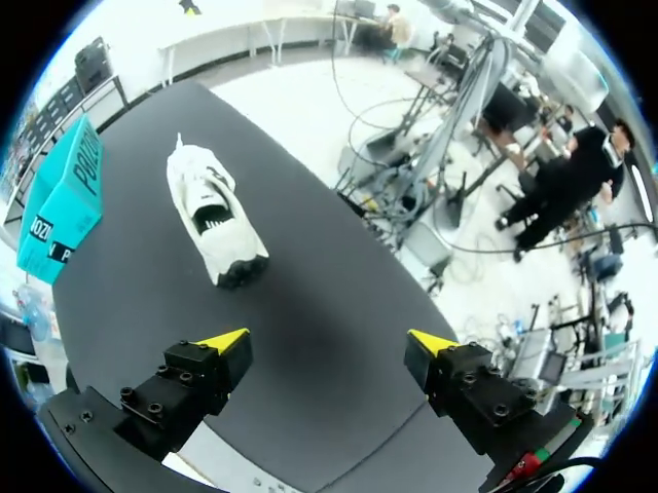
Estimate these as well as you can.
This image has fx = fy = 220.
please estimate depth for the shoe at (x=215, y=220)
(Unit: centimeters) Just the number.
24.4
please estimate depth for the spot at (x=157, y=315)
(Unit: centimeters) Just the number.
24.7
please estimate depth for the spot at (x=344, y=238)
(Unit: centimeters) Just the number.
35.1
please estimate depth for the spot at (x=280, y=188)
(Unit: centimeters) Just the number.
36.5
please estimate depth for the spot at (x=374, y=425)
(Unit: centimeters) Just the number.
24.4
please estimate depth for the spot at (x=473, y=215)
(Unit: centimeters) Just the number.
150.2
